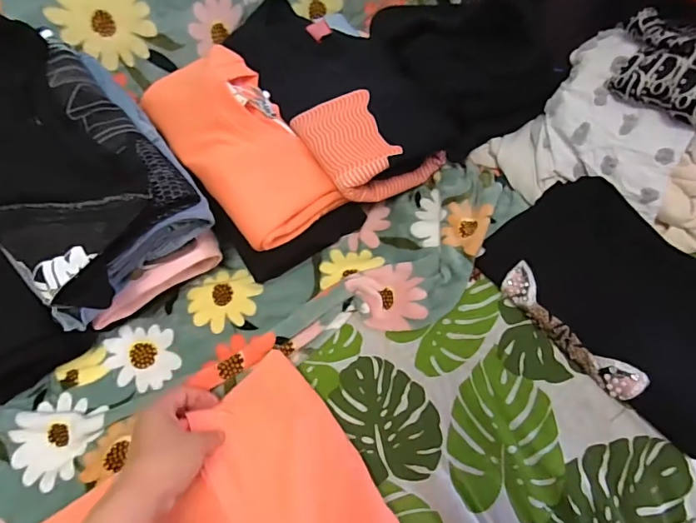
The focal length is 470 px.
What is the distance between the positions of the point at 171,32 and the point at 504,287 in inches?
23.88

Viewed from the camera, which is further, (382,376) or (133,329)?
(133,329)

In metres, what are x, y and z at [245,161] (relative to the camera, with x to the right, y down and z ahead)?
(-0.129, -0.125, 0.585)

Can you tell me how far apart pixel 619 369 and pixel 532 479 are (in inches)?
5.34

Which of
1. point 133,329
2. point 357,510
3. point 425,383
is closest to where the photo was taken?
point 357,510

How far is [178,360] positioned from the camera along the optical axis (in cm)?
58.9

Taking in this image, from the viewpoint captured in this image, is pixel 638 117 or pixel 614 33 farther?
pixel 614 33

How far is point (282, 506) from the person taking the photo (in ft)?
1.56

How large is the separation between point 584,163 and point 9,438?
75.3 centimetres

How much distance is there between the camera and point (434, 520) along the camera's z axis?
17.89 inches

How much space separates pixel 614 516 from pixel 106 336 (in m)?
0.59

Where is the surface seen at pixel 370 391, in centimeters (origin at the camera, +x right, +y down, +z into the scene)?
(2.6, 14.9, 53.5)

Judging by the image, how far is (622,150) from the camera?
54.9 cm

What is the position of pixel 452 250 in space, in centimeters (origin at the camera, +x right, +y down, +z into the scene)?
(13.0, -1.4, 58.1)

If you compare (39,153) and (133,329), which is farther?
(133,329)

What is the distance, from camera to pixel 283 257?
0.61 metres

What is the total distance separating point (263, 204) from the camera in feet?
1.90

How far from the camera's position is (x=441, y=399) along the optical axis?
51.5 centimetres

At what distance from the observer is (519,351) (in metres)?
0.51

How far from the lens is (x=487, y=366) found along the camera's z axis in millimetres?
517

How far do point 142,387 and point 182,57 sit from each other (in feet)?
1.64

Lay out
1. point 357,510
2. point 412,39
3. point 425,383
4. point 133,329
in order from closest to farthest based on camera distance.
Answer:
point 357,510
point 425,383
point 133,329
point 412,39

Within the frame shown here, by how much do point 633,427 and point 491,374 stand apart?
0.14 metres
